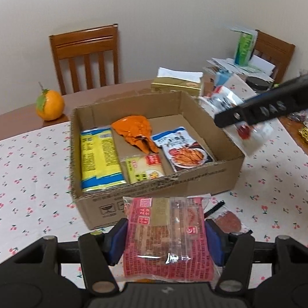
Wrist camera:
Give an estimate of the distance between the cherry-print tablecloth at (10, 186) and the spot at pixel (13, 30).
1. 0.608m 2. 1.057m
2.
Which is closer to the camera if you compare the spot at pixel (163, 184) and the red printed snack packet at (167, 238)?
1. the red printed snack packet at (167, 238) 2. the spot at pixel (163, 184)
1.
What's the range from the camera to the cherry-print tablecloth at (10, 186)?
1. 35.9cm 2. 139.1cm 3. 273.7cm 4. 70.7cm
1.
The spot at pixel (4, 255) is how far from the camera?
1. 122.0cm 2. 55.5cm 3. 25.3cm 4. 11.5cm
3.
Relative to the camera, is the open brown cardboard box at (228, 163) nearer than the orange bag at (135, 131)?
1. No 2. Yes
2.
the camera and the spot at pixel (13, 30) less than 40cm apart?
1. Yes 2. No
2.
